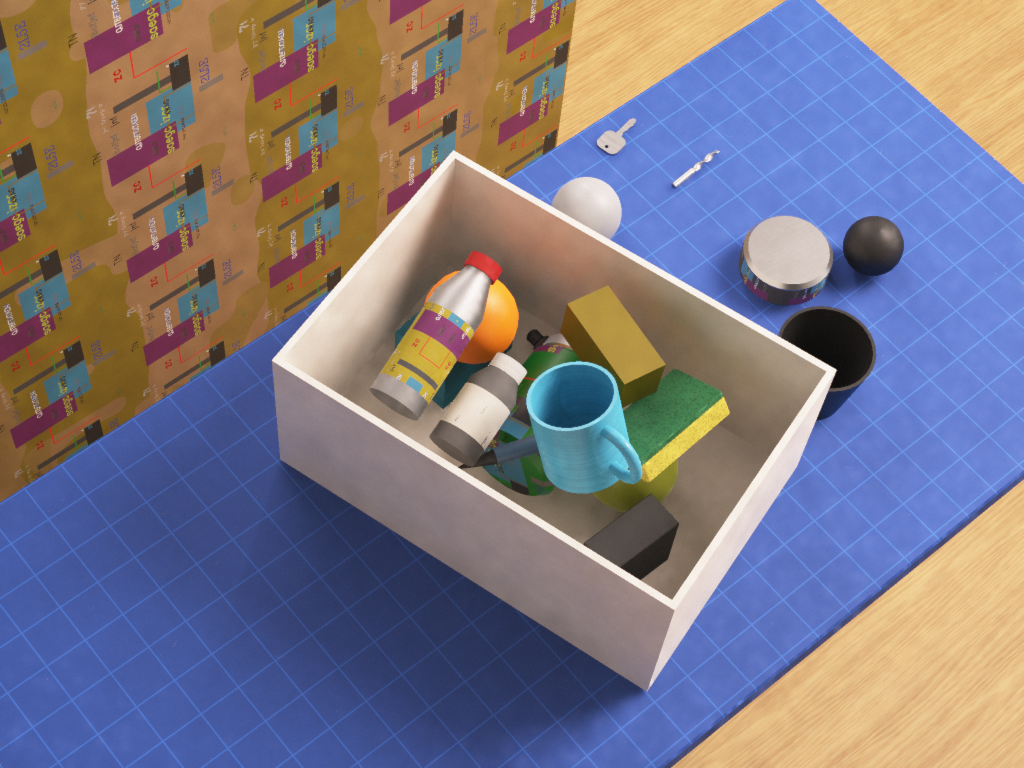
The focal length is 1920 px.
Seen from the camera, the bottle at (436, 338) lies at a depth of 1.6m.
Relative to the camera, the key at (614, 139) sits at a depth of 1.9m.
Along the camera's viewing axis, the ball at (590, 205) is 1.8m out.
